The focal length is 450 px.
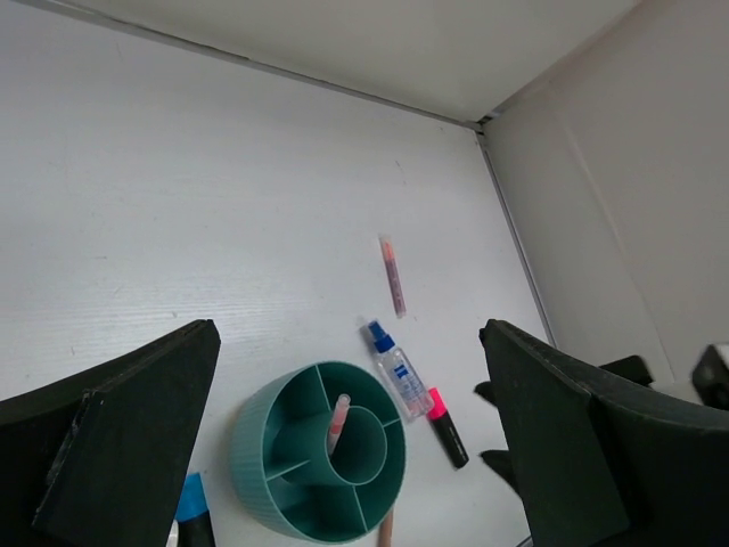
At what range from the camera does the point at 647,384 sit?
310mm

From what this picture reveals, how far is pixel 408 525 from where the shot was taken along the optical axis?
504 millimetres

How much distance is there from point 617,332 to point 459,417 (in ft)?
1.269

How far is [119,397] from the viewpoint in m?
0.091

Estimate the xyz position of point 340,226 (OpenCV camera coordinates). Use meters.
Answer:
(-0.037, -0.072, 0.599)

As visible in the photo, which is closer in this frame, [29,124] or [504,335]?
[504,335]

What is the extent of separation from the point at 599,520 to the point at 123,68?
1.899 ft

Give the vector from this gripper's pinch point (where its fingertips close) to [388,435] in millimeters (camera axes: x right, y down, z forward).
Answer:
(26, 134, 280)

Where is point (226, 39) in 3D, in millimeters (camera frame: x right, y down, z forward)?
(-183, -311, 571)

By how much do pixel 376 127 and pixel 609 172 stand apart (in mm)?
435

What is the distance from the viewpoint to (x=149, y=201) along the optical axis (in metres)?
0.452

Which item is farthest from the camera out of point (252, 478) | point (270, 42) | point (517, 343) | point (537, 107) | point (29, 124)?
point (537, 107)

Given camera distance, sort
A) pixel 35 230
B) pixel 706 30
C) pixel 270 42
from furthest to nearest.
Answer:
pixel 706 30 > pixel 270 42 > pixel 35 230

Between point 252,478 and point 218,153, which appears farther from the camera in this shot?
point 218,153

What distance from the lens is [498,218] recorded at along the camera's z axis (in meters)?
0.855

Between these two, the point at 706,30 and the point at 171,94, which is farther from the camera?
the point at 706,30

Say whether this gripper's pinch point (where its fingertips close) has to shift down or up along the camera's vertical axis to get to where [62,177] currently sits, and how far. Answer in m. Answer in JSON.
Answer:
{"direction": "up", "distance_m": 0.111}

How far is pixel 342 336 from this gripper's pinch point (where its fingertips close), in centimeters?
39.4

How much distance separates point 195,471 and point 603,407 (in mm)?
399

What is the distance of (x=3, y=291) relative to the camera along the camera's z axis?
1.161 ft

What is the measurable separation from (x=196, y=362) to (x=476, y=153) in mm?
852

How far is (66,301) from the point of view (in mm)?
378

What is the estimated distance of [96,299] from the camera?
392 mm

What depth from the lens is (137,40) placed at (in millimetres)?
507

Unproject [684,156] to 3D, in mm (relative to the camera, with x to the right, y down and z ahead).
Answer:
(511, -199, 712)

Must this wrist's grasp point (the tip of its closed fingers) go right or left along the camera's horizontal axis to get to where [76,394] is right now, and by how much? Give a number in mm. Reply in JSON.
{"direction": "left", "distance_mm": 49}

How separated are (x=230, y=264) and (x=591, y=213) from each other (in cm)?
67.3
